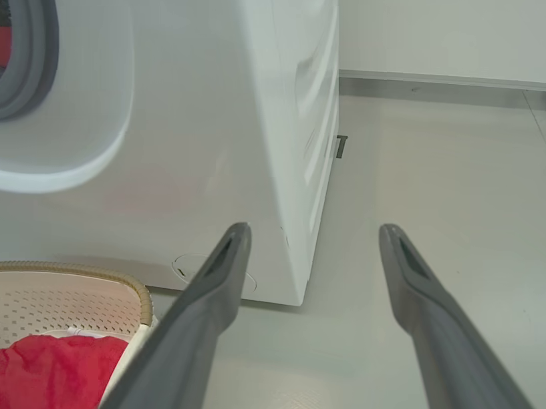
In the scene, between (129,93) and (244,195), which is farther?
(244,195)

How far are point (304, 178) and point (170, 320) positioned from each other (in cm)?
29.4

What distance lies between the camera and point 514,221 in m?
0.501

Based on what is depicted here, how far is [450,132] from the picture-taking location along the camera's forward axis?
67.6cm

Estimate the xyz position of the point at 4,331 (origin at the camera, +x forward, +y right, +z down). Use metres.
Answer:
(0.436, -0.344, 0.163)

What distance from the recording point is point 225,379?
1.313 ft

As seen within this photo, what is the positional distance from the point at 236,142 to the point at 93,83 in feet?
0.383

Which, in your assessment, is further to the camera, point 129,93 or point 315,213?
point 315,213

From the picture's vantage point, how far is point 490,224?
504 mm

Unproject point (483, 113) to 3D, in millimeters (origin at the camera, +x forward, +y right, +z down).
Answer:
(713, 487, -213)

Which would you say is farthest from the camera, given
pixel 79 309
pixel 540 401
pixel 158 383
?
pixel 79 309

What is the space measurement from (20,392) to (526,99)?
106.1cm

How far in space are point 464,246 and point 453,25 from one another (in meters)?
0.449

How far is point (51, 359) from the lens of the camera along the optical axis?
1.273 ft

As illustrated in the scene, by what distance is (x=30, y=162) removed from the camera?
1.127 ft

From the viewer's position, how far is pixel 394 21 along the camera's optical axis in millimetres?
640

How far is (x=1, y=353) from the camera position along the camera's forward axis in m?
0.386

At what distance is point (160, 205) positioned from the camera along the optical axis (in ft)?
1.042

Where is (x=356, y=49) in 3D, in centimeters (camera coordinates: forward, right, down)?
(70.6, 18.5, -34.4)

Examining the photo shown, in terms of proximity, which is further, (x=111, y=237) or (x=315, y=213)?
(x=315, y=213)

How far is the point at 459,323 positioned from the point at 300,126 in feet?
0.879

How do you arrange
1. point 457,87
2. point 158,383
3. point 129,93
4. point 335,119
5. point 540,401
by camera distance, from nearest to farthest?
1. point 158,383
2. point 129,93
3. point 540,401
4. point 335,119
5. point 457,87

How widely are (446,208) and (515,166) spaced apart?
19.3 cm
